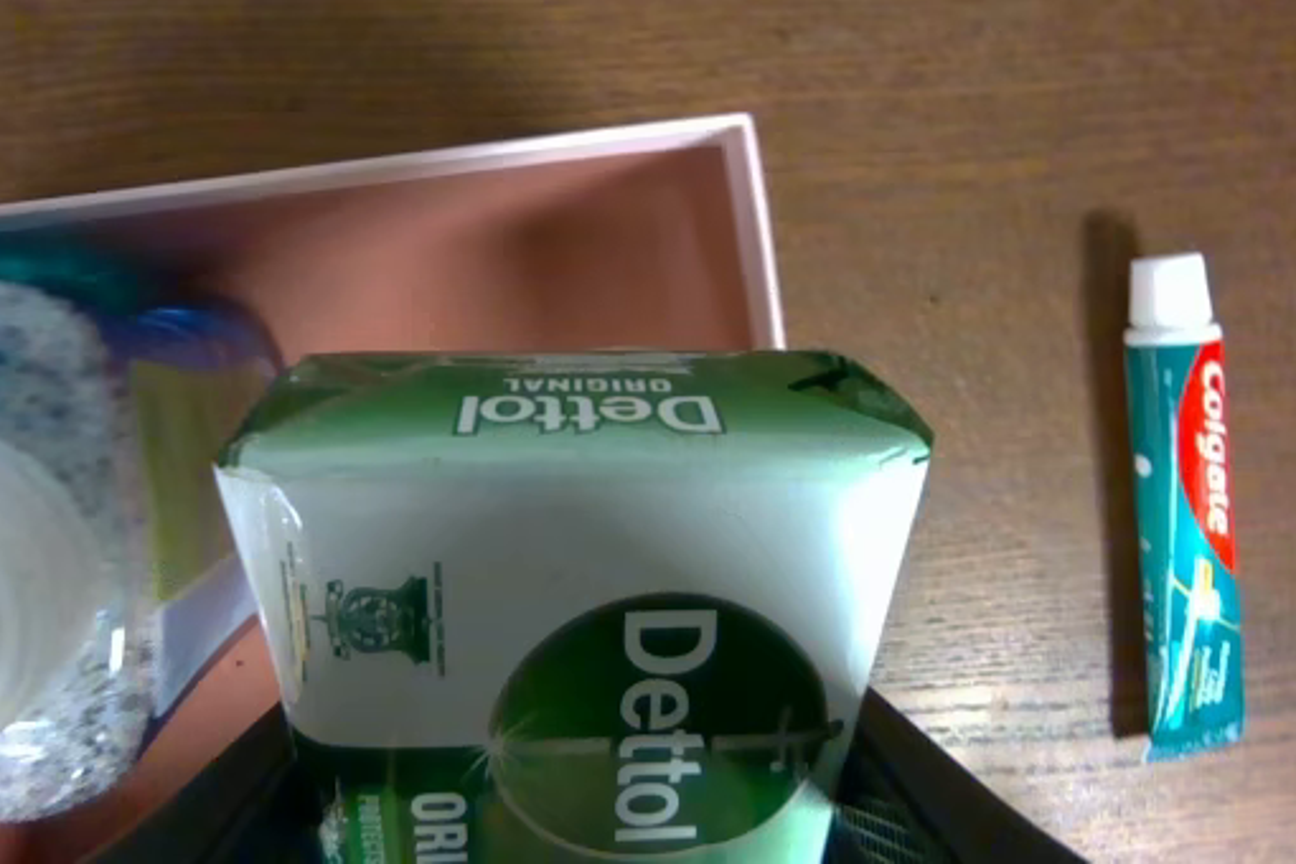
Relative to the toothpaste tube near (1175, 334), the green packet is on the left in the image.
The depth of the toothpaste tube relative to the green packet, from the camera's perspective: farther.
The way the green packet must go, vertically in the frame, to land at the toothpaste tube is up.
